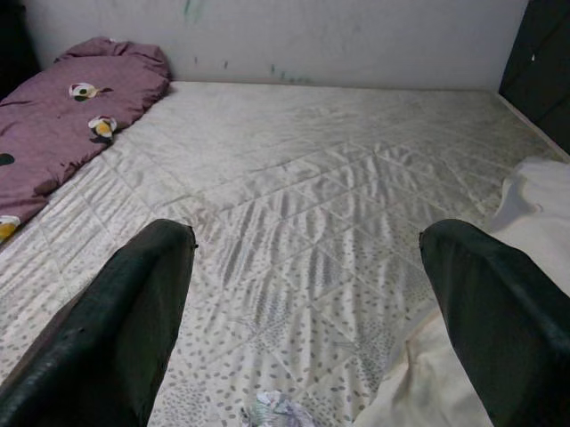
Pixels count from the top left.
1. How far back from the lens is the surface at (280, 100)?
119.0 centimeters
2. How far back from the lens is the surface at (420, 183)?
79.2 centimeters
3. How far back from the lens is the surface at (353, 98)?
120.1 centimeters
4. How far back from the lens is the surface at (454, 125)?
101.9 centimeters
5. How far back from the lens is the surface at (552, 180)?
56.3 centimeters
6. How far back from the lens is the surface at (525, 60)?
107.4 centimeters
